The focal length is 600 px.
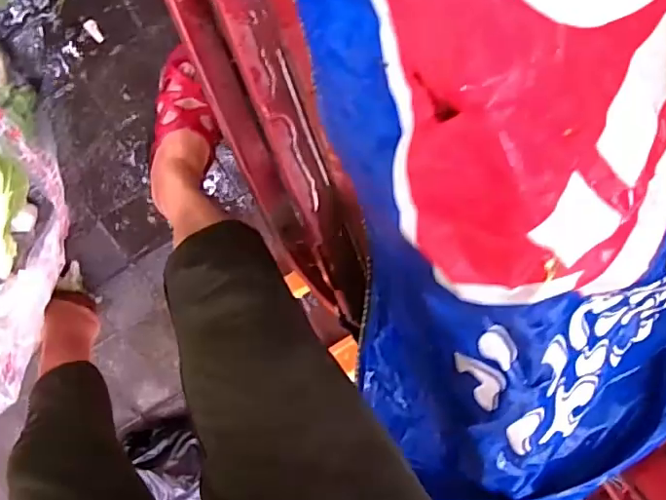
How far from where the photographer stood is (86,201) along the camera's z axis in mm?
855

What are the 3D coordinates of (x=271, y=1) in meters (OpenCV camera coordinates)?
(-0.059, -0.220, 0.500)

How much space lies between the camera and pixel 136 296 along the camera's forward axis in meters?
0.965

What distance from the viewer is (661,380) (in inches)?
21.42

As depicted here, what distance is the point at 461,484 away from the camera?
1.923 ft

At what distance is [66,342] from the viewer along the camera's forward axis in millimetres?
814

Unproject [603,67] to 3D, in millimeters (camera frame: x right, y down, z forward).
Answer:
(157, -110, 317)

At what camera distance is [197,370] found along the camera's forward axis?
52.2 cm

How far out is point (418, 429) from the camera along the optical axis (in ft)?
1.993

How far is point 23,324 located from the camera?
2.194 feet

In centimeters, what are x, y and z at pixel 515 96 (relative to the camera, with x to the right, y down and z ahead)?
(9.1, -7.8, 28.4)

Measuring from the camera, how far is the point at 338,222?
0.676 metres
